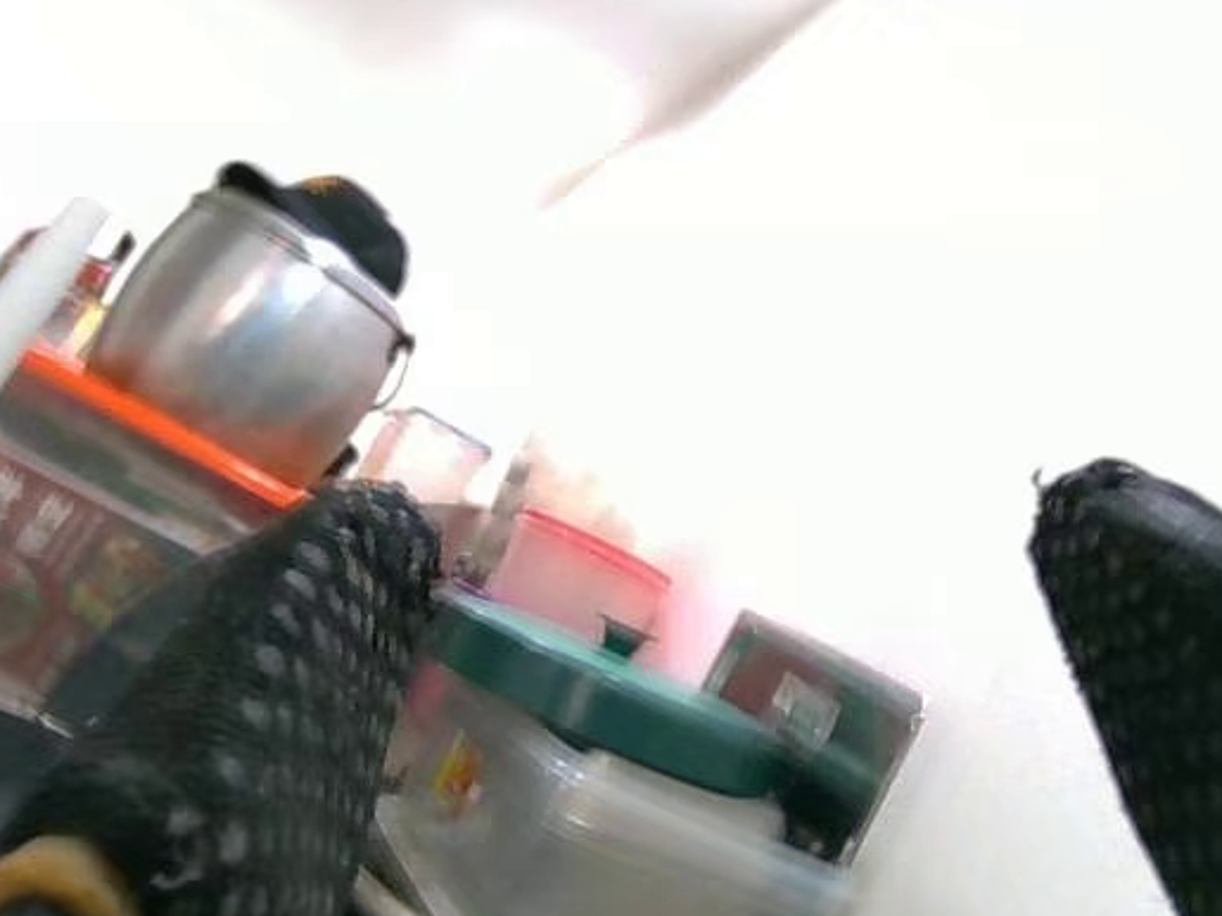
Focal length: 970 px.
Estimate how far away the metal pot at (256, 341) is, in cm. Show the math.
Actual span ~ 21.3 cm
Edge pixels: (204, 433), (316, 237)
Span in pixels = sqrt((316 - 204)**2 + (433 - 237)**2) = 226 px
Depth = focal length * actual span / span in pixels = 970 * 21.3 / 226 = 91.4 cm
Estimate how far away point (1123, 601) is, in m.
0.081
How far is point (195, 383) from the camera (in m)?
0.886
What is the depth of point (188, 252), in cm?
90.4
